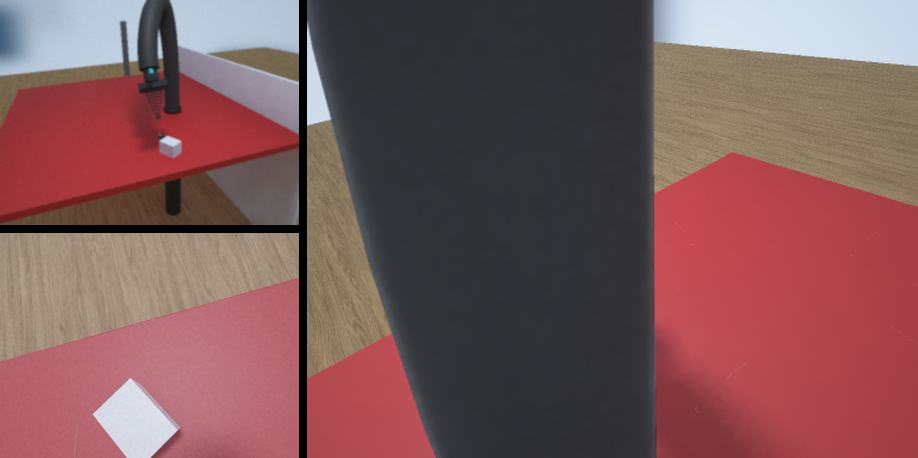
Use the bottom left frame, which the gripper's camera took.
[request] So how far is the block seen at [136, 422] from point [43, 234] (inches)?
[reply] About 49.8 inches.
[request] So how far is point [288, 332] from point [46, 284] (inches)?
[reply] About 42.8 inches.
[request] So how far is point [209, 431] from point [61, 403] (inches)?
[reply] About 6.5 inches.
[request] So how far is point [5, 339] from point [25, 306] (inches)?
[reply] About 6.6 inches.
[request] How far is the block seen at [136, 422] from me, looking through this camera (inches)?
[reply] Looks like 8.5 inches.
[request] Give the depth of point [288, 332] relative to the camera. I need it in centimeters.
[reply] 25.9 centimeters from the camera.
